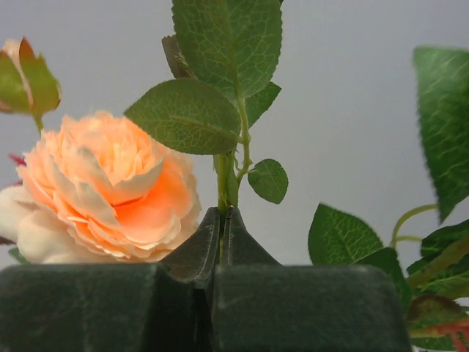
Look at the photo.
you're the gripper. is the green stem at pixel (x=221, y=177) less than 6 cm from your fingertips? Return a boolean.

True

